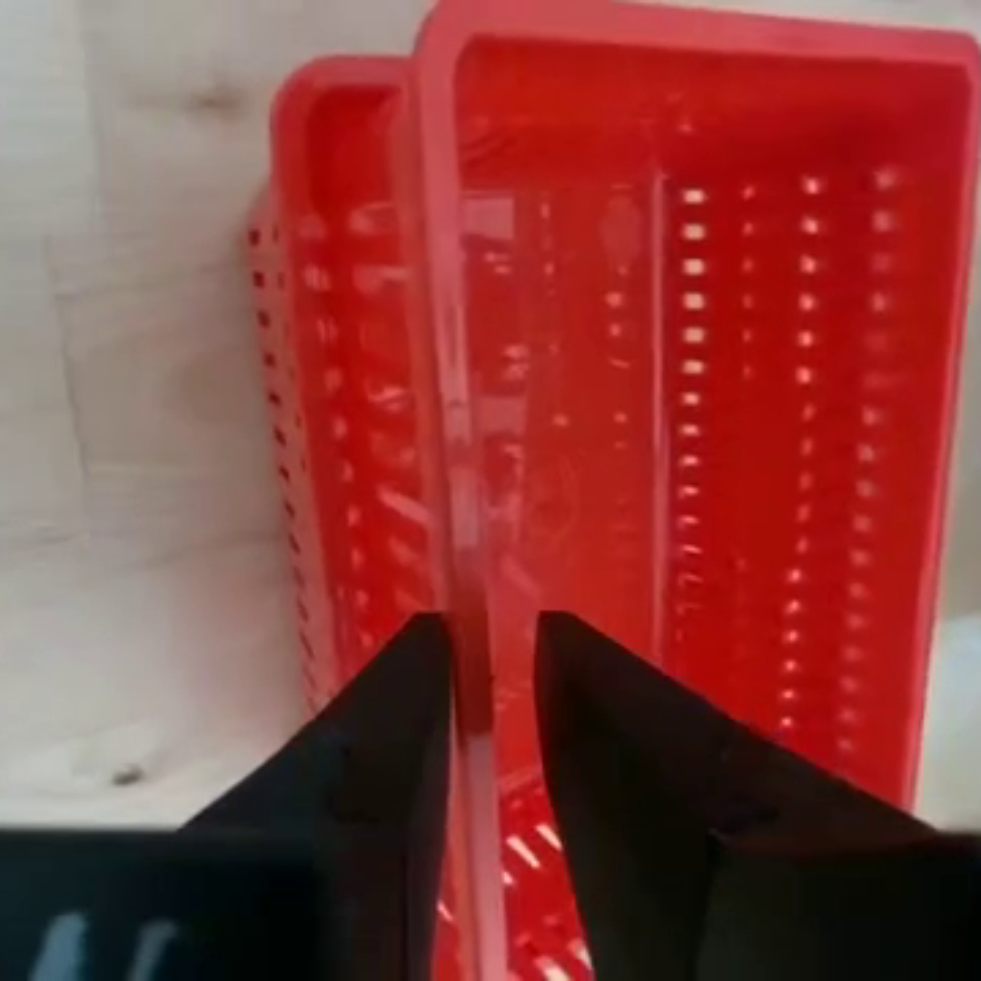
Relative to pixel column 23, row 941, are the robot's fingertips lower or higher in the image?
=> higher
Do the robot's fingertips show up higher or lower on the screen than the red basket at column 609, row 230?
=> lower
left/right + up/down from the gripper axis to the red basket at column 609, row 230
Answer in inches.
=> 1.2 in right and 1.7 in up
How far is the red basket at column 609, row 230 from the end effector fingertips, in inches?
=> 4.1 in
